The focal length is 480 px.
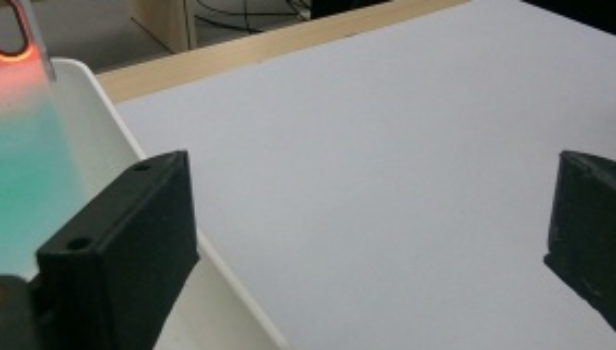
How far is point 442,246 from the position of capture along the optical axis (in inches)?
11.12

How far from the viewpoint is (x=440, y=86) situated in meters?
0.437

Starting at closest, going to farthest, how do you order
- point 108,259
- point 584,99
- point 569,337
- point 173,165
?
1. point 108,259
2. point 173,165
3. point 569,337
4. point 584,99

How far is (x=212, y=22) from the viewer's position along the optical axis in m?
1.958

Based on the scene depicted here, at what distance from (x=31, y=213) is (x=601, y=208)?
0.271 metres

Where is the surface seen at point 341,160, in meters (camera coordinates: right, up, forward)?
(0.025, 0.011, 0.341)

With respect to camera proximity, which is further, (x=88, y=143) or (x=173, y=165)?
(x=88, y=143)

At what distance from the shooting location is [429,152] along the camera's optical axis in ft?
1.169

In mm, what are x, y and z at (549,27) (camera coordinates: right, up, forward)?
(308, 187, 573)

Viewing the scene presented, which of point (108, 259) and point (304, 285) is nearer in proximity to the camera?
point (108, 259)

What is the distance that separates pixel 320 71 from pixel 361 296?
0.827 feet

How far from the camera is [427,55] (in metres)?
0.488

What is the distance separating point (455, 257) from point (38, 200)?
234 mm

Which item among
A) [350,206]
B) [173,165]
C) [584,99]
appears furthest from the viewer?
[584,99]

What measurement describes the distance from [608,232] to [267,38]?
0.496 m

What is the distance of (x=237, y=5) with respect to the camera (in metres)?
2.036

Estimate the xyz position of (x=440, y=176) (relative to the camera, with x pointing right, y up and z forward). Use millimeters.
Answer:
(95, -1, 334)

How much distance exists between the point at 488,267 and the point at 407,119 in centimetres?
15.6

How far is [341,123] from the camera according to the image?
380mm

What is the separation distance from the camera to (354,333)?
236 mm

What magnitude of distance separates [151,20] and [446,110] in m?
1.732

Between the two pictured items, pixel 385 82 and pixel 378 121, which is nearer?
pixel 378 121

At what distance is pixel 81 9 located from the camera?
83.75 inches
